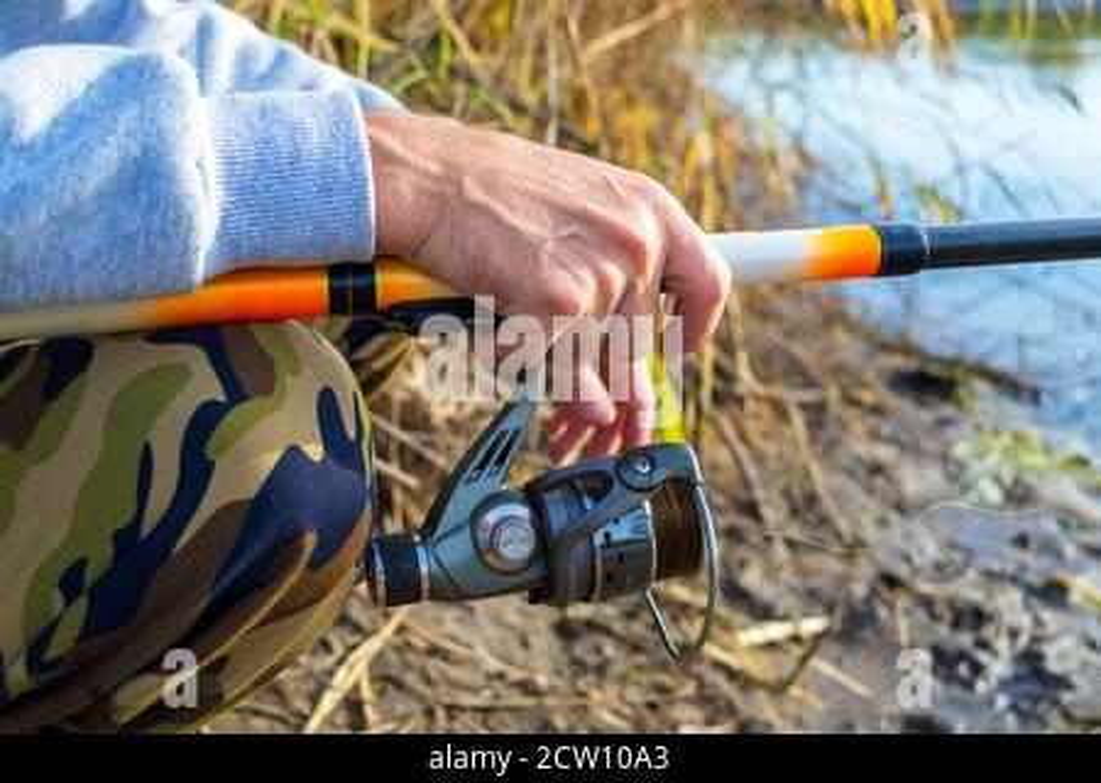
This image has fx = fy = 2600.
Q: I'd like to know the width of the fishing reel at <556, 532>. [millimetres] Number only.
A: 75
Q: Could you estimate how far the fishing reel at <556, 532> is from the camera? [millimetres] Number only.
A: 944
